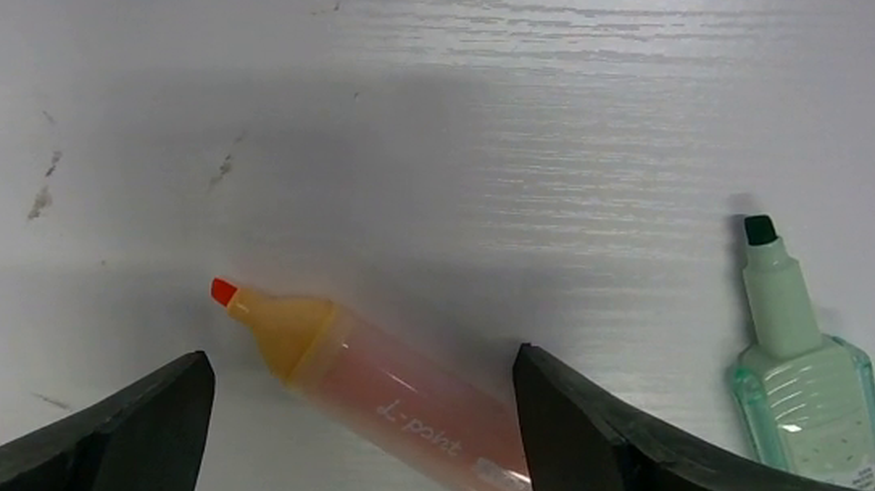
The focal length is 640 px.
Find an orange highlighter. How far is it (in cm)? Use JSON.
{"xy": [434, 420], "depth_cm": 15.0}
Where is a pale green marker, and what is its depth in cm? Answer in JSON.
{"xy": [803, 380], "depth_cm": 13.7}
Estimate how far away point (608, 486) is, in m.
0.089
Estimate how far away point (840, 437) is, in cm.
13.8
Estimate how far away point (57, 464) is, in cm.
8.2
